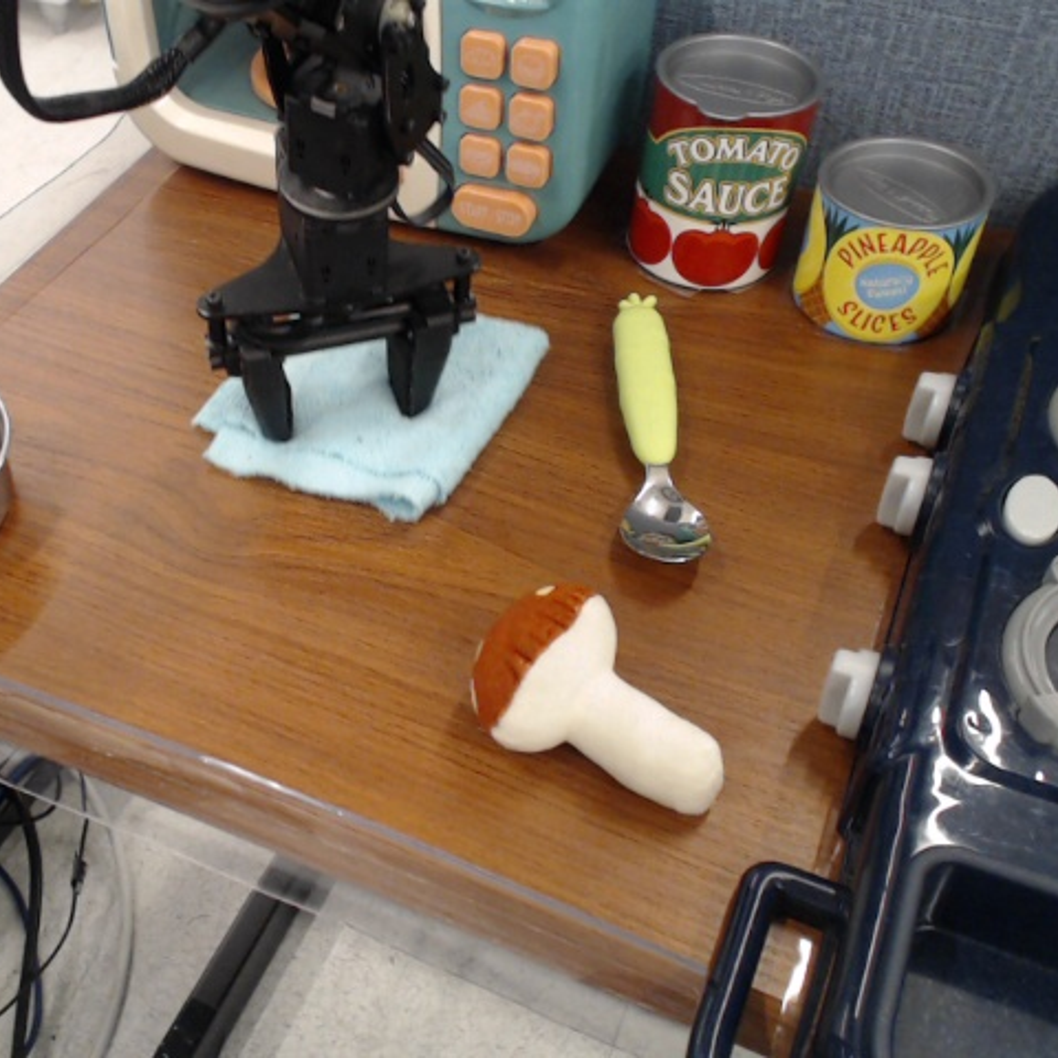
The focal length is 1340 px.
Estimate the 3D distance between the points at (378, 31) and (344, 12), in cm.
2.4
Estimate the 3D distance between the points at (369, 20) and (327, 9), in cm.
2.6
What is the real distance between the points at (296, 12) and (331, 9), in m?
0.010
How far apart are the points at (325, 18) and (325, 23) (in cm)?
0.1
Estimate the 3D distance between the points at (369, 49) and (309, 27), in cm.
3.9
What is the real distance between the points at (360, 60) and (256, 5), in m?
0.056
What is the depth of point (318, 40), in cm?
35.9
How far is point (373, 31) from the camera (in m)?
0.383
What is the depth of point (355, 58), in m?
0.384
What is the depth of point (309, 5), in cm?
35.2
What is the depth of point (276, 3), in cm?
34.3
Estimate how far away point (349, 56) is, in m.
0.380
